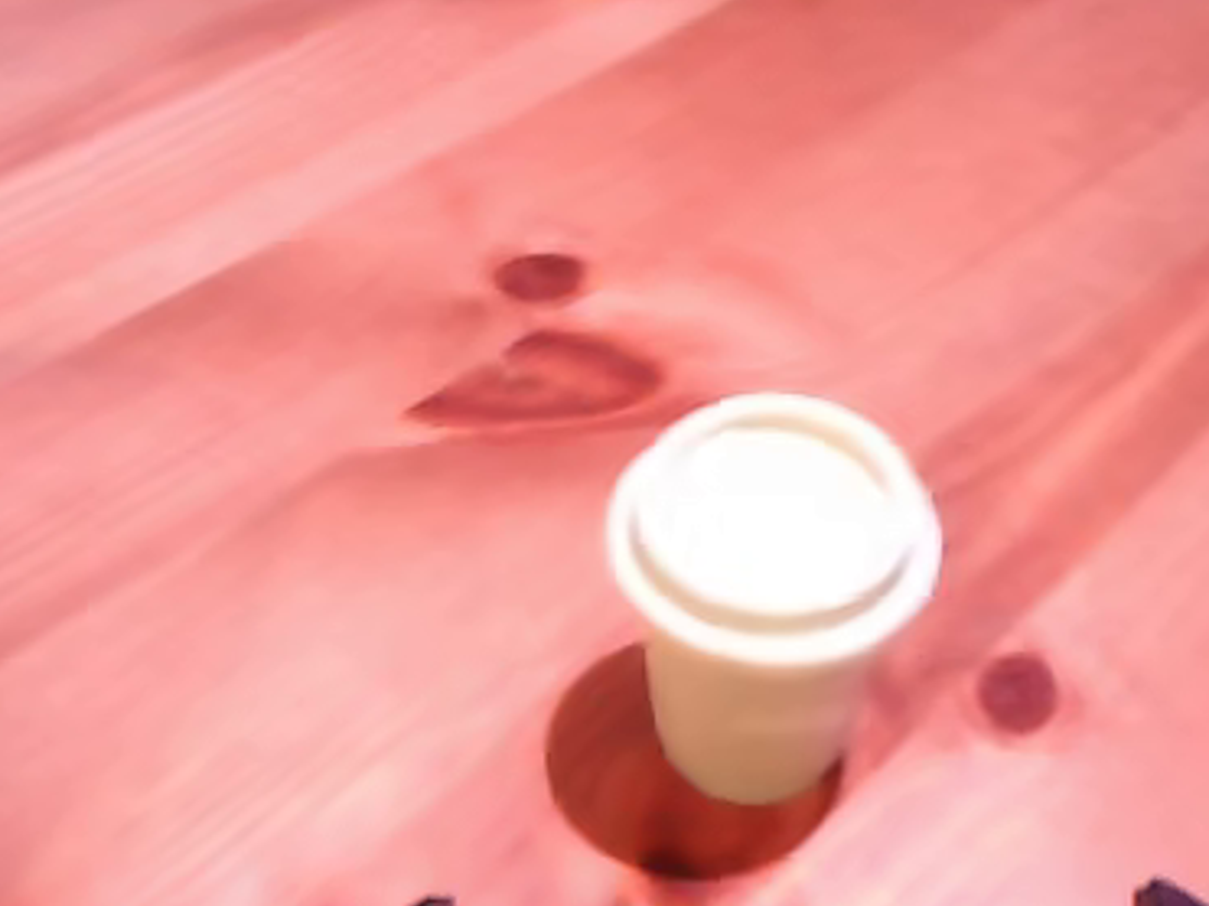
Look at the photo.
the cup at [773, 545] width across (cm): 3.3
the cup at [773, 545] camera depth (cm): 15.7
